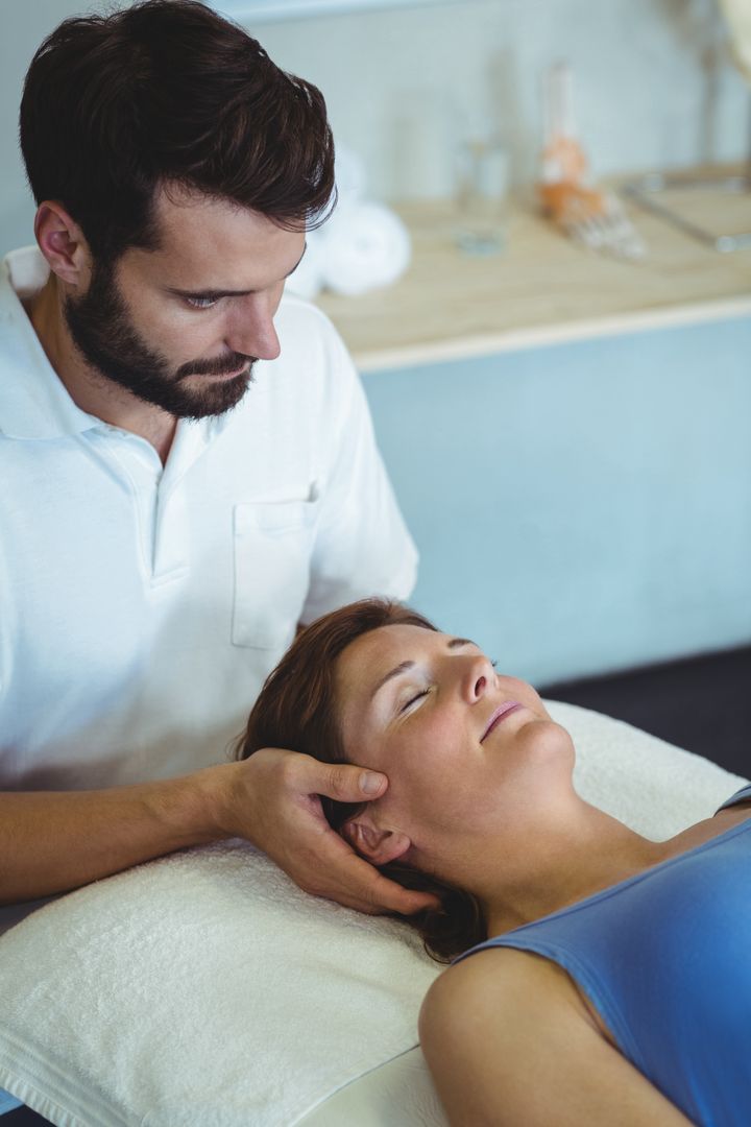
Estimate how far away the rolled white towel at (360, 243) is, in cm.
223.4
